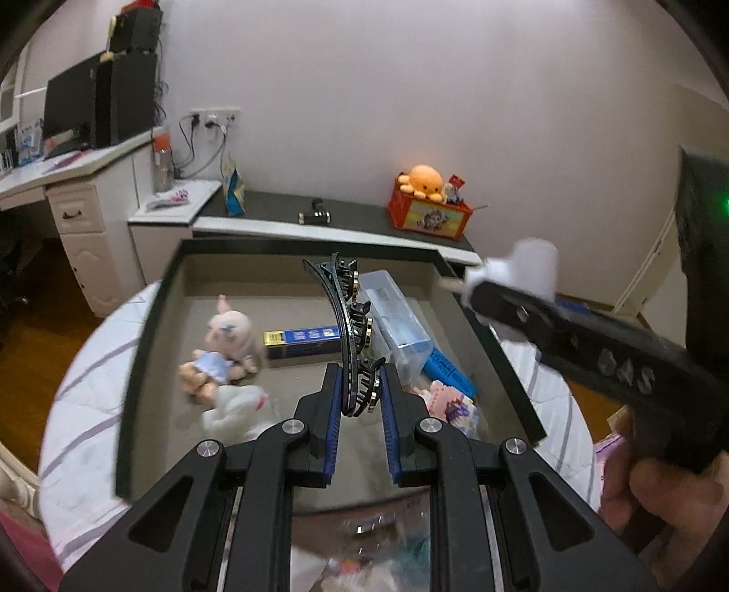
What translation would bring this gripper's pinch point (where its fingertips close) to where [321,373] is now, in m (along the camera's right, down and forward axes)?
(-0.030, 0.026, 0.095)

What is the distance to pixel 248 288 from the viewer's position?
0.276 m

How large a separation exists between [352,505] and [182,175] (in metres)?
1.412

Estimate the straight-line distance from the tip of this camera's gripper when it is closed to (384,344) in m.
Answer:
0.074

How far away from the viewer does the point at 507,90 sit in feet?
2.920

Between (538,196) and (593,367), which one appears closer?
(593,367)

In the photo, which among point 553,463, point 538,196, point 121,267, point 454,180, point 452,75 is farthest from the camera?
point 538,196

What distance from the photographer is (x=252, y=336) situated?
0.680ft

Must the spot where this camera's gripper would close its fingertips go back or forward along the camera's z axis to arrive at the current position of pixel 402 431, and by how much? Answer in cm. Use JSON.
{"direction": "back", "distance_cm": 5.5}

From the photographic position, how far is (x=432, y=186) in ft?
3.367

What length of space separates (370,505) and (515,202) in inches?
63.61

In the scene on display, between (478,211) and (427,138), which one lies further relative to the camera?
(478,211)

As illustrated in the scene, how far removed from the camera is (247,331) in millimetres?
200

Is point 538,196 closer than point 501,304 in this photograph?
No

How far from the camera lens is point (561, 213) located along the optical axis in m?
1.363

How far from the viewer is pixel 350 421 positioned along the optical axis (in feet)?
0.653

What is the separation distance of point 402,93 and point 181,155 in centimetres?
101.1

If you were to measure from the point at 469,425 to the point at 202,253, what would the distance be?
283 millimetres

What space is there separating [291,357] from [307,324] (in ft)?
0.140

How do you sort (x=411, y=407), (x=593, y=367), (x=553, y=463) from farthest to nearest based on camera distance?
(x=553, y=463) > (x=411, y=407) > (x=593, y=367)

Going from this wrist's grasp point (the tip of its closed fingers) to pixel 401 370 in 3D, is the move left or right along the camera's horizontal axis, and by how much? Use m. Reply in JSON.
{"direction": "right", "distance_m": 0.033}

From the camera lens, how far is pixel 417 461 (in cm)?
6.5

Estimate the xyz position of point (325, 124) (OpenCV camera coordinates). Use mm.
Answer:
(-135, -733, 1005)

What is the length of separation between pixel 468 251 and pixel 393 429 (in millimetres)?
1196

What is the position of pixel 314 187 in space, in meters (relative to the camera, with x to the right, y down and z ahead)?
(-0.196, -0.508, 1.193)

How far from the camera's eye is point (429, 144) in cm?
109.8

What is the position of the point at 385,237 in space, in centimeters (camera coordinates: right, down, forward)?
(10.7, -24.1, 106.2)
